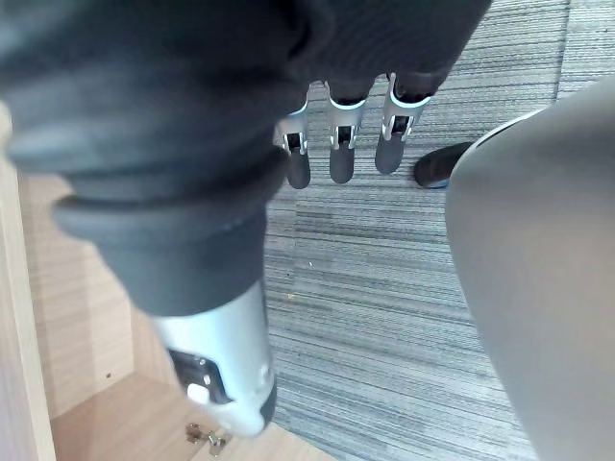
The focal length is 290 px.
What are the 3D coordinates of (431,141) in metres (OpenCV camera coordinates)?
(0.247, -0.188, 0.545)

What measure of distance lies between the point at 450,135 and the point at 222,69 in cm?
59.2

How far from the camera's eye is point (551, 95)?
0.467 meters

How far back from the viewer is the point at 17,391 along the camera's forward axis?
333 millimetres

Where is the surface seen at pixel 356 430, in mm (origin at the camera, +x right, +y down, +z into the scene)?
(137, 450, 699)

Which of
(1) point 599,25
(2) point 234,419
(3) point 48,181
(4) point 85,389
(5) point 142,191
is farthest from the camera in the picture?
(4) point 85,389

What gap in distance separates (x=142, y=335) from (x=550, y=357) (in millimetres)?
910

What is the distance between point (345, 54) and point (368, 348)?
0.672 meters

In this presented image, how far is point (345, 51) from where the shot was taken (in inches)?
2.42

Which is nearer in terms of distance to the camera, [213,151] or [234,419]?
[213,151]

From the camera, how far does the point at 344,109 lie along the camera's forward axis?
0.495 ft

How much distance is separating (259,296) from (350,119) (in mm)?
128

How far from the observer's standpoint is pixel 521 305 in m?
0.129

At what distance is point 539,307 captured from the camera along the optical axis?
12.1 centimetres

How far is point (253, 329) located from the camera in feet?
0.207

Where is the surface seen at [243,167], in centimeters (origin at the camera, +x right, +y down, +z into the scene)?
(-1.0, -1.3, 5.0)

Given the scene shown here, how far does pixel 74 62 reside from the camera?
3.5 centimetres

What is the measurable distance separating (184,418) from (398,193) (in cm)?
70.8

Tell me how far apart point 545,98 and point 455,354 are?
0.482 meters

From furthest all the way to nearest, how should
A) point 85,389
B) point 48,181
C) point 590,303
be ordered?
point 85,389, point 48,181, point 590,303

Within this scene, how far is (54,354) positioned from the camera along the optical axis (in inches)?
26.00

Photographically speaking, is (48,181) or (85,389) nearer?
(48,181)

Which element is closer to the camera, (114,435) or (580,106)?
(580,106)
